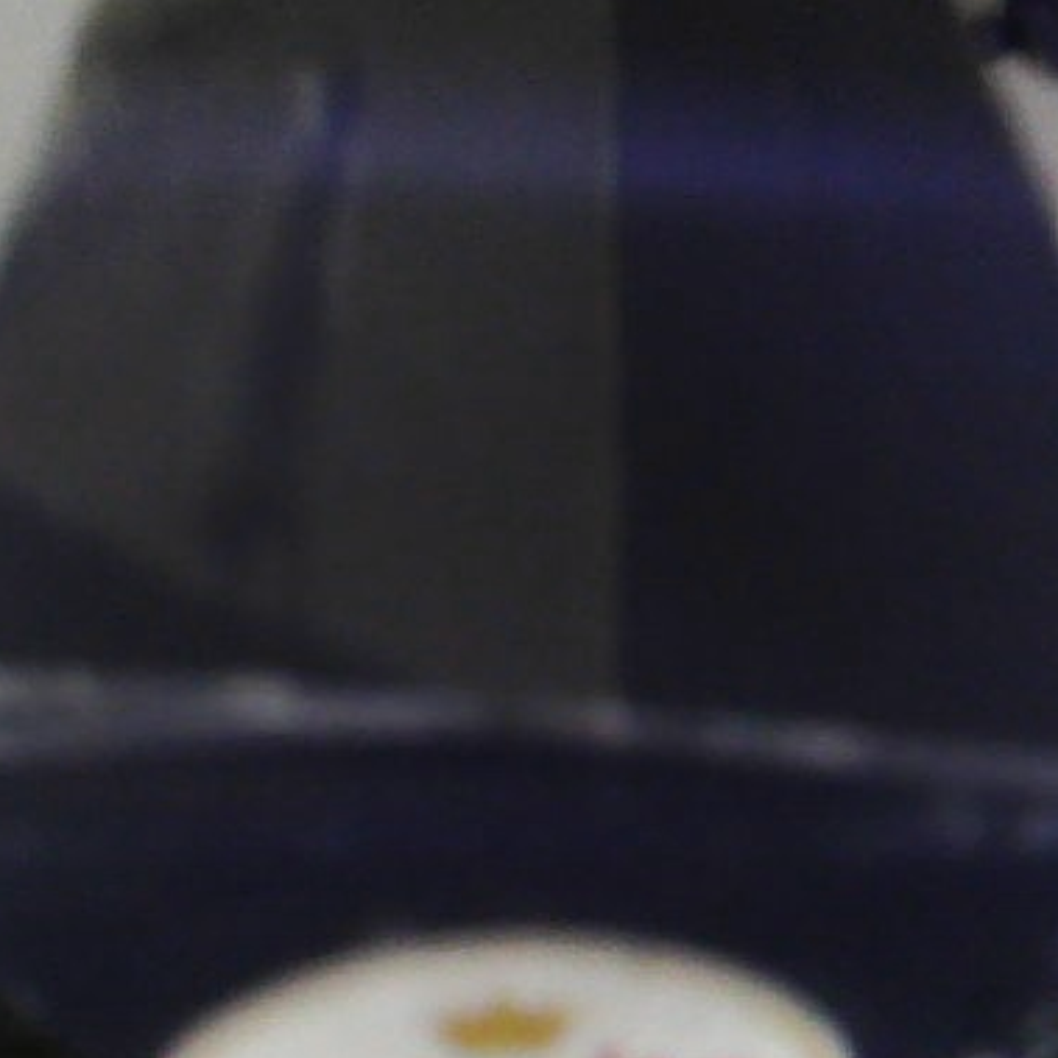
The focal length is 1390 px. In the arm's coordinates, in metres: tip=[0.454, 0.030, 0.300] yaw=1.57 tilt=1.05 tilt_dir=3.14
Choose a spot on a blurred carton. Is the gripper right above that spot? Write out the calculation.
Blurred carton: pixel (590, 428)
Going straight down, the gripper lands at: (503, 700)
Error right in the picture ≈ 0.003 m
Error up in the picture ≈ -0.013 m (measured parallel to the ground, though from here the point appears above the landing spot)
Picture right, in the arm's axes = (cos(yaw), sin(yaw)) = (cos(1.57), sin(1.57)) = (0.001, 1.000)
Picture up, in the arm's axes = (-sin(yaw), cos(yaw)) = (-1.000, 0.001)
Move = error right × picture right + error up × picture up = 0.003 × (0.001, 1.000) + (-0.013) × (-1.000, 0.001) = (0.013, 0.003) m
Goal = tip + move = (0.454, 0.030) + (0.013, 0.003) = (0.467, 0.033) m
Distance to move = √(0.013² + 0.003²) = 0.013 m
Lined up (within 0.02 m)? 0.013 < 0.02, so yes
